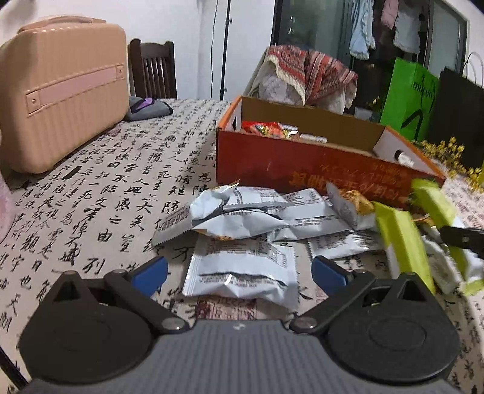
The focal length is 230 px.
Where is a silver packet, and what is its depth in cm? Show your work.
Location: (242, 223)
Opposite edges: (194, 230), (279, 218)
Size in pixels = sqrt((279 - 194)^2 + (230 - 218)^2) = 86 px
True size: about 6.2 cm
Depth = focal length * true size / size in pixels = 230 * 6.2 / 86 = 16.6 cm
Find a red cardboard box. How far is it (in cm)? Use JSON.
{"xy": [357, 158], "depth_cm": 22.6}
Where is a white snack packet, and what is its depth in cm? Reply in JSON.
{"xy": [246, 268], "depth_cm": 15.4}
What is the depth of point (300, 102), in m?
1.020
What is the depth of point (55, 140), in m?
0.255
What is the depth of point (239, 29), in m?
1.368
